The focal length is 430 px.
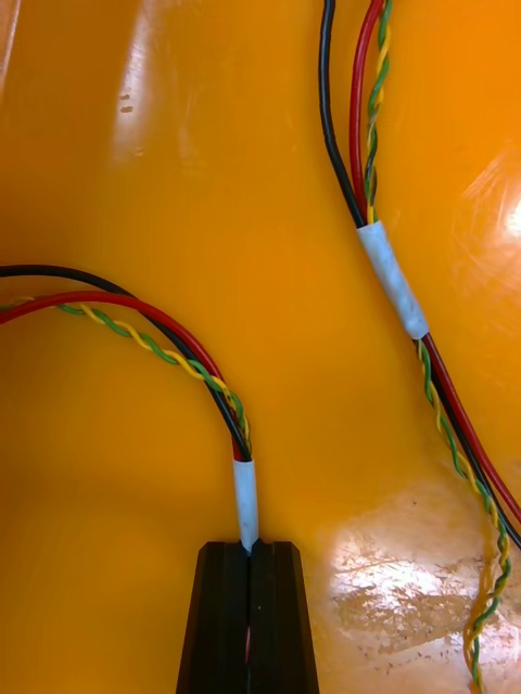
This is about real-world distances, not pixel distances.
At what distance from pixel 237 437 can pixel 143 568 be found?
4.2 centimetres

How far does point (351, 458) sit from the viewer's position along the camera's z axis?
93mm

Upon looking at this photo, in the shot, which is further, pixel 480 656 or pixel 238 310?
pixel 480 656

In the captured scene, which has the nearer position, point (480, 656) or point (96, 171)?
point (96, 171)

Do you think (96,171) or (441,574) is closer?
(96,171)

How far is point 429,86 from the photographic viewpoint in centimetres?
7.6

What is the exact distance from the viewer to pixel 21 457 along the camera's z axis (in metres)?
0.094

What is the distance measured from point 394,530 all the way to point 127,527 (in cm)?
6.1

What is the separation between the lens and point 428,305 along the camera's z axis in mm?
85

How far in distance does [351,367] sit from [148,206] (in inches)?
2.01

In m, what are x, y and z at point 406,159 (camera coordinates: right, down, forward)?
(0.029, -0.035, 0.079)

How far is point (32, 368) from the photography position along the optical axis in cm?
8.9

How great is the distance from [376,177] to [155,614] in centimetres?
11.0

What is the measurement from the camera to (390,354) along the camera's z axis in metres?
0.087

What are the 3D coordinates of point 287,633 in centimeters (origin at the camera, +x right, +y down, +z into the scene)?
(0.7, 5.2, 7.7)

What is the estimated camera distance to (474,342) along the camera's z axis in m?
0.087

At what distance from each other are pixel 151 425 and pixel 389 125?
0.075m

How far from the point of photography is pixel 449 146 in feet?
0.256

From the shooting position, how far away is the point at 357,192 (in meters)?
0.078

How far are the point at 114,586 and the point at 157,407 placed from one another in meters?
0.048

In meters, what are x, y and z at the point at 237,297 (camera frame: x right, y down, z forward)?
(-0.003, -0.010, 0.085)
